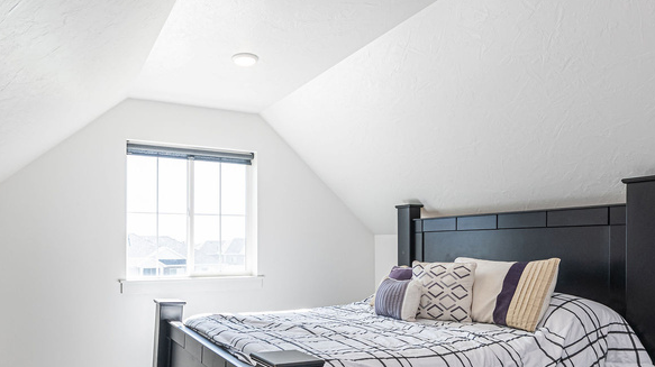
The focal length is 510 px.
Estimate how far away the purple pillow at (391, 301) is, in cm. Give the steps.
Edge pixels: (393, 278), (393, 318)
Actual span ≈ 25.1 cm
Apparent span = 318 − 278 = 40 px
Depth = focal length × actual span ÷ apparent span = 510 × 25.1 ÷ 40 = 320.0 cm
